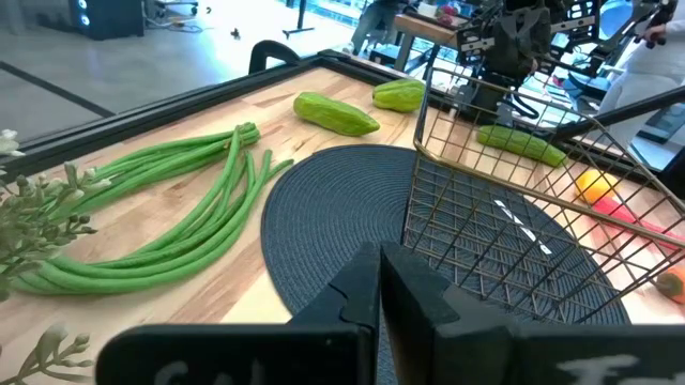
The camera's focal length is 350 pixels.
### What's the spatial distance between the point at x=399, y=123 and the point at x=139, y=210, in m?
0.439 m

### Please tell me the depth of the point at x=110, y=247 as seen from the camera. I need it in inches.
10.5 in

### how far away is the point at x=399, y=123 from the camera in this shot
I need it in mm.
613 mm

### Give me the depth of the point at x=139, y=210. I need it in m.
0.304 m

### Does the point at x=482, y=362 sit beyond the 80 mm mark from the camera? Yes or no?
no

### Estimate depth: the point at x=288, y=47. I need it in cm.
67.0 cm

